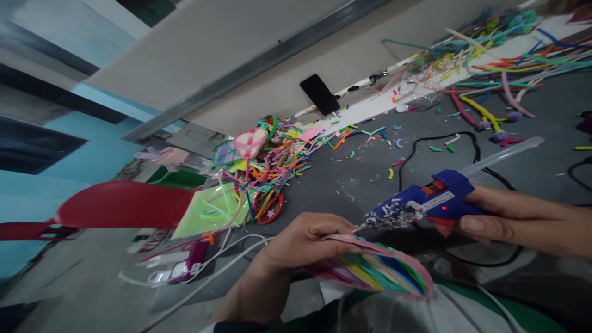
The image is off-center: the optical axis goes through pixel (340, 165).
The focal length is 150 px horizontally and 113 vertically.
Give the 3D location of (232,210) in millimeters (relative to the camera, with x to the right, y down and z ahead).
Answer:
(-334, 184, 456)

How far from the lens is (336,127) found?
1.675 feet

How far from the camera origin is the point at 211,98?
44.4 cm

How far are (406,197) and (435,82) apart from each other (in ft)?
1.799

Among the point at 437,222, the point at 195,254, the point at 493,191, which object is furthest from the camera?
the point at 195,254

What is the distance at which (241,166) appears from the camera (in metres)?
0.555

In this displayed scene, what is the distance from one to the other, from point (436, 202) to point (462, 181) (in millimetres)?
31

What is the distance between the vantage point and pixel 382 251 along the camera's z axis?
159 mm

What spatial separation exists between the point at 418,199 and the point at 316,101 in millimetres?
560

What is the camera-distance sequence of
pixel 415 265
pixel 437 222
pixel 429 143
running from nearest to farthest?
pixel 437 222 → pixel 415 265 → pixel 429 143

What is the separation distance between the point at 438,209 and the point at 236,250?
0.477m

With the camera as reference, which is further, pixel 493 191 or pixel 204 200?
pixel 204 200

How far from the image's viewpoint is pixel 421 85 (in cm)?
46.2

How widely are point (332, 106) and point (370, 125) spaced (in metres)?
0.197

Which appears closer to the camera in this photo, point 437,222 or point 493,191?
point 493,191

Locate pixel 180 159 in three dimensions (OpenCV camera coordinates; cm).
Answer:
(-54.7, -2.9, 50.4)

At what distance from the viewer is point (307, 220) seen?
17.3cm

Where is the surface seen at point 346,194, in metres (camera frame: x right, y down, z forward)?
(0.016, 0.089, 0.346)

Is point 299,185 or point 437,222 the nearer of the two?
point 437,222

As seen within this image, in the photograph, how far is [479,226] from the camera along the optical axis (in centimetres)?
11.4

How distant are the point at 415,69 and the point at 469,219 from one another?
0.656 meters

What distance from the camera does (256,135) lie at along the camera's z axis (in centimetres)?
54.7

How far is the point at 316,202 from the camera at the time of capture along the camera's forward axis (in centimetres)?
36.5
